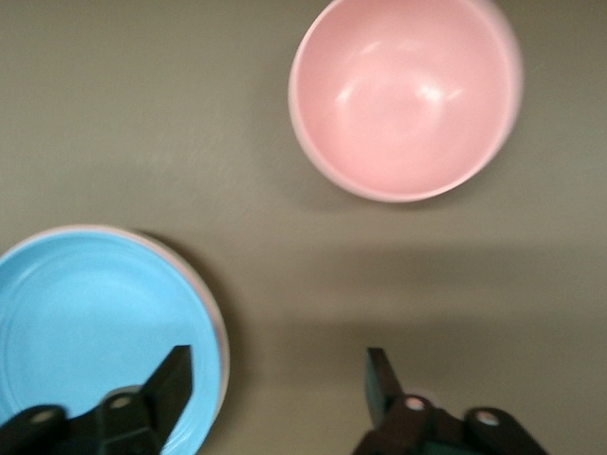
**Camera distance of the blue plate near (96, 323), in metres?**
0.282m

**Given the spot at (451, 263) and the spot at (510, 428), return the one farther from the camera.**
the spot at (451, 263)

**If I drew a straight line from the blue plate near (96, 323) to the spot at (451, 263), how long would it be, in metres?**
0.276m

